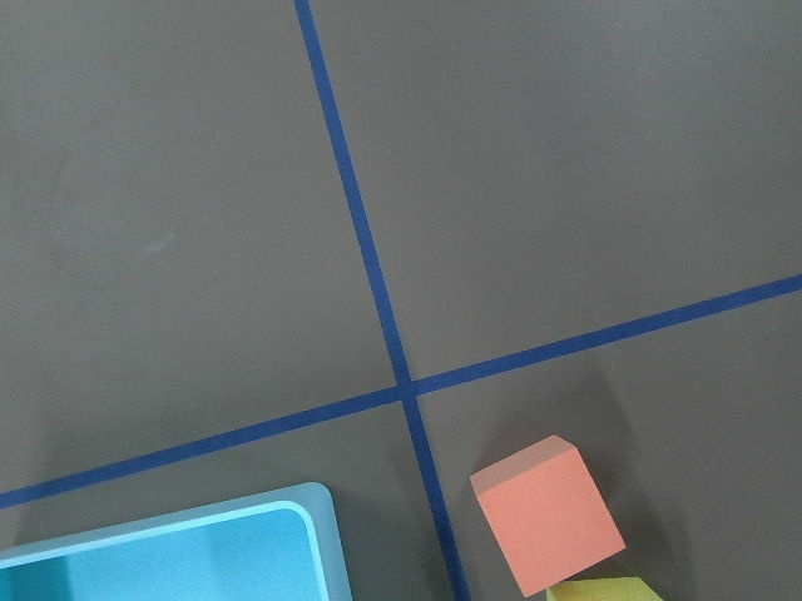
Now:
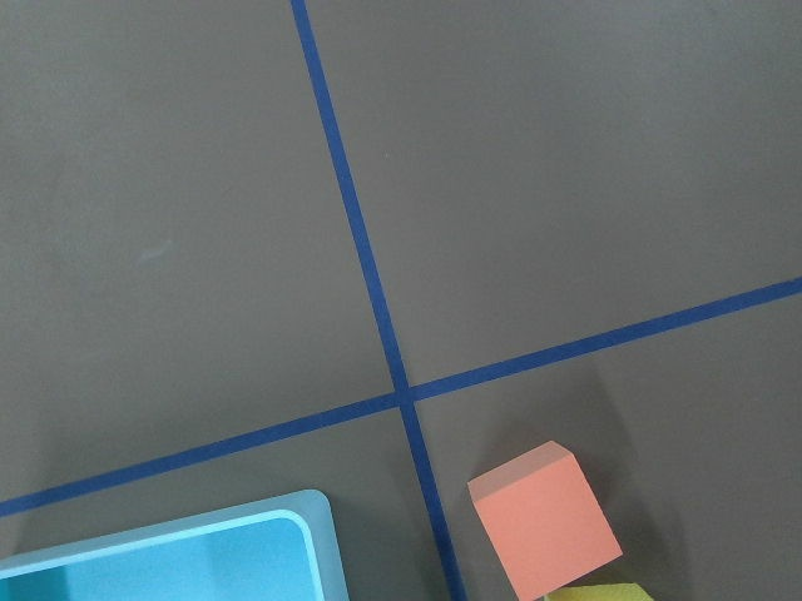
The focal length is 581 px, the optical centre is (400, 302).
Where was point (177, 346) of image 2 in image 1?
[179, 339]
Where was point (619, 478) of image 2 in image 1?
[621, 472]
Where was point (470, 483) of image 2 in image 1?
[472, 477]
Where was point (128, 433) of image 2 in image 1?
[130, 426]
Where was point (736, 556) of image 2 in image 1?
[738, 550]
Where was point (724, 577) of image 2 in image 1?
[726, 571]
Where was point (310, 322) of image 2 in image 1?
[312, 315]
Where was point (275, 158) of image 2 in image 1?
[277, 151]
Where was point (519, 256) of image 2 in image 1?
[522, 249]
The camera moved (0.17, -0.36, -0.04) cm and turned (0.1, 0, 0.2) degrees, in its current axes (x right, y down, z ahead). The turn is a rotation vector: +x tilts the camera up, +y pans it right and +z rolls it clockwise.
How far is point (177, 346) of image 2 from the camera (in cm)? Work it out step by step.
Match in image 1: (179, 339)
Lens distortion: small
Without the rotation = (179, 339) rotated by (-0.1, 0, -0.2) degrees = (179, 341)
Shift in y = 341 - 346 = -5 px, too small to triangulate
Estimated depth ≈ 40.4 cm
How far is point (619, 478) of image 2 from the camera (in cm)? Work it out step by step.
Match in image 1: (621, 472)
Lens distortion: small
Without the rotation = (621, 472) rotated by (-0.1, 0, -0.2) degrees = (622, 472)
Shift in y = 472 - 478 = -6 px, too small to triangulate
Estimated depth ≈ 38.3 cm
